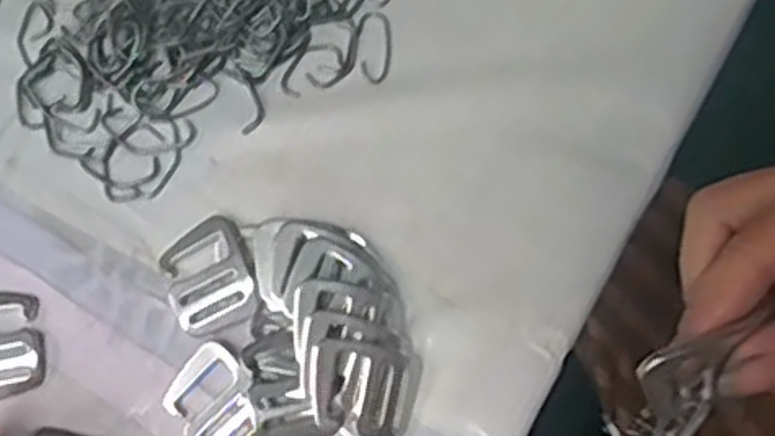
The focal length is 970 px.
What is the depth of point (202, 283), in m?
0.40
